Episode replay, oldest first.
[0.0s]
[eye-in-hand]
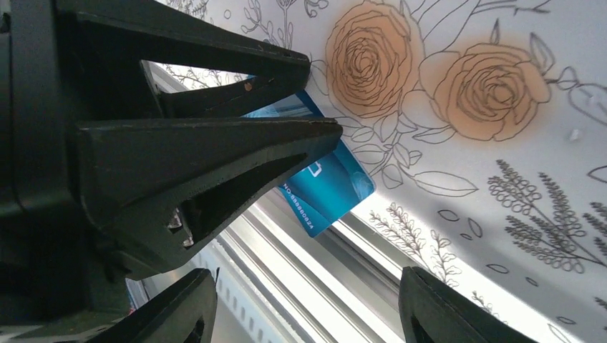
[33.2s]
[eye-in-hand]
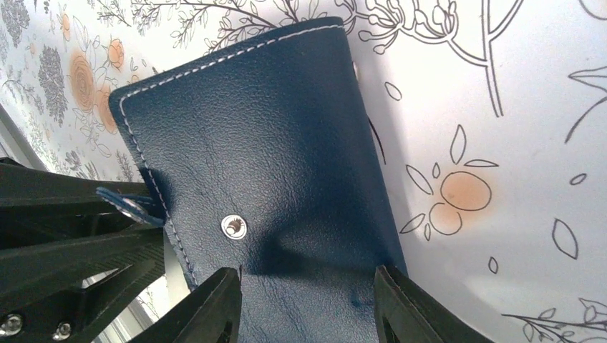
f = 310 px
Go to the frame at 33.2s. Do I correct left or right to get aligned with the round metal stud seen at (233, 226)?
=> left
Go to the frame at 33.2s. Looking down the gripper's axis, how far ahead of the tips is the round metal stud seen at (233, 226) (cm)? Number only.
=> 1.0
